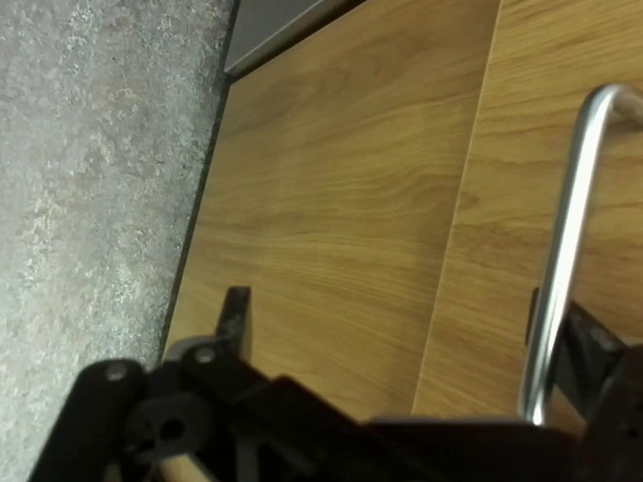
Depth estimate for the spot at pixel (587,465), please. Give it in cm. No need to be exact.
8 centimetres
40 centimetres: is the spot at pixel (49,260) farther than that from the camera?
Yes
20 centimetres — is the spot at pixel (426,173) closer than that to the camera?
No
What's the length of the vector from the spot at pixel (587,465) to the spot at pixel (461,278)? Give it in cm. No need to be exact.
21 centimetres
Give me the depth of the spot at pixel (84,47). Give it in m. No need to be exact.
0.77 metres
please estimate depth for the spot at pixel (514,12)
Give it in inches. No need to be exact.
12 inches
